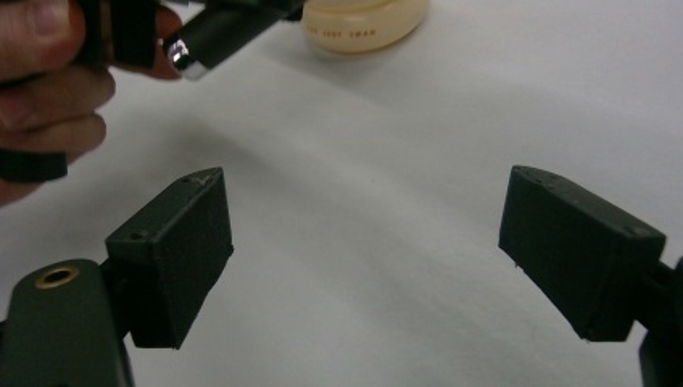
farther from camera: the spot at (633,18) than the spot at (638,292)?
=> Yes
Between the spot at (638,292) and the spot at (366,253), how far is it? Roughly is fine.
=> Around 12 centimetres.
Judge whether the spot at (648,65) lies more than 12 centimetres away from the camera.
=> Yes
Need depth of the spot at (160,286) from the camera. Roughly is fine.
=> Maybe 7 centimetres.
